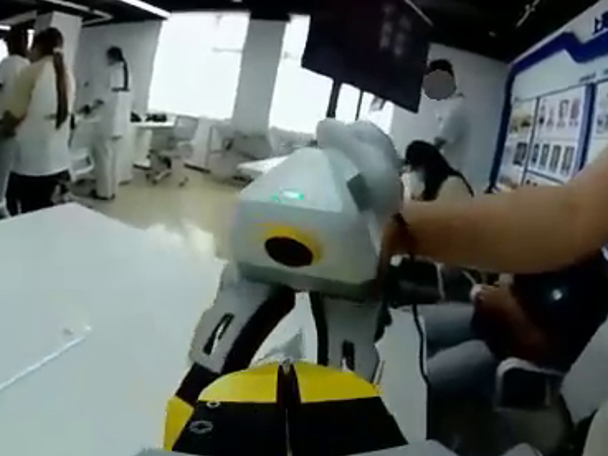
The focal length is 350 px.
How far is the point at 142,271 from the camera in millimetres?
774

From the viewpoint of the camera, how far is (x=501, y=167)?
12.436 ft

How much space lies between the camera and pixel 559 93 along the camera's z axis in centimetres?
226.3

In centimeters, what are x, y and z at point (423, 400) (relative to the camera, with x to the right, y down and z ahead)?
(21.2, 30.5, 53.7)

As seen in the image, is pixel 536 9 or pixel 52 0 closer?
pixel 536 9

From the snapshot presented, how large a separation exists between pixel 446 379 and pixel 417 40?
3.641ft

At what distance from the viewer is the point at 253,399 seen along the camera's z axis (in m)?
0.09

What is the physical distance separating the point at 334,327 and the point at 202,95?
562.6 centimetres

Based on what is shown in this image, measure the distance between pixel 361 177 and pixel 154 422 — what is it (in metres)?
0.44

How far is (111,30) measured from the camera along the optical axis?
5.02m

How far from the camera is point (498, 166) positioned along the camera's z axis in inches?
154.52

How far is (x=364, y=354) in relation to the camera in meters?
0.17

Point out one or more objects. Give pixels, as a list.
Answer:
- block [293,351]

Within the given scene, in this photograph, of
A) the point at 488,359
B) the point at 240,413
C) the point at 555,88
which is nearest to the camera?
the point at 240,413

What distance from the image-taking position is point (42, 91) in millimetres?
1344

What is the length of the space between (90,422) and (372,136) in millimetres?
481

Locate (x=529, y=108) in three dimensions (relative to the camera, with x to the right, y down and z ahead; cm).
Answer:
(243.4, -121.1, 300.9)

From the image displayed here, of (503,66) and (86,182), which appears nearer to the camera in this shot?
(86,182)
